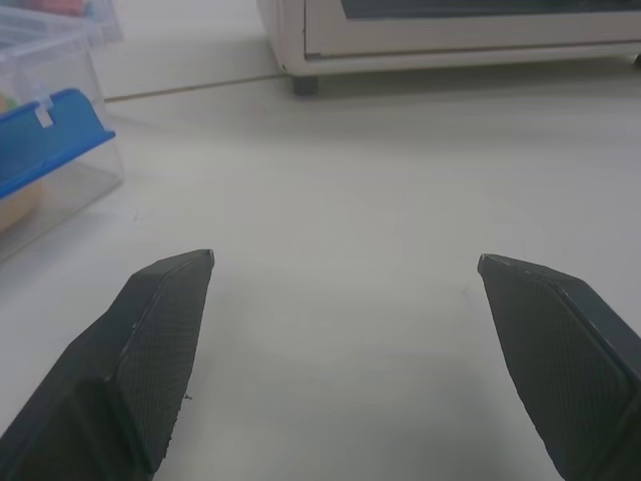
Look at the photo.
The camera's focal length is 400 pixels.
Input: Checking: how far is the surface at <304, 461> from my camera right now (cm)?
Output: Its depth is about 9.1 cm.
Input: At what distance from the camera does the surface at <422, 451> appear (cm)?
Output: It's 8.9 cm away.
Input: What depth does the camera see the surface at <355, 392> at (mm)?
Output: About 104 mm.
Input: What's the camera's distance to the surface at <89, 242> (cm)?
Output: Maybe 14.6 cm.
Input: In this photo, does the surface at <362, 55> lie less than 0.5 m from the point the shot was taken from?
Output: Yes
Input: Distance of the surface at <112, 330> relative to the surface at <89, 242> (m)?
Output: ~0.099 m
